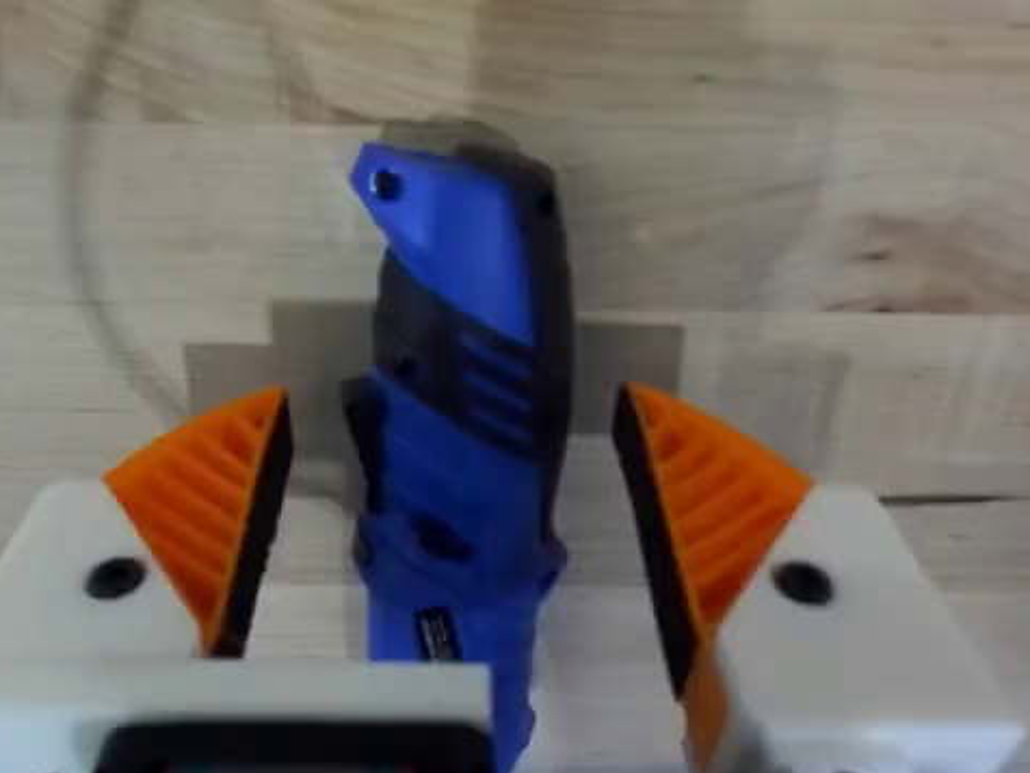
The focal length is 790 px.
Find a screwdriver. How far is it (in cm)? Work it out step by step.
Position in the image: (457, 390)
Edges: (358, 452), (563, 459)
Size in pixels = sqrt((563 - 358)^2 + (459 - 452)^2) = 205 px
Physical size: about 4.9 cm
Distance = focal length * physical size / size in pixels = 790 * 4.9 / 205 = 18.9 cm
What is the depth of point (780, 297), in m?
0.204
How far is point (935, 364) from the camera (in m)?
0.212
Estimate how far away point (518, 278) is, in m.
0.165
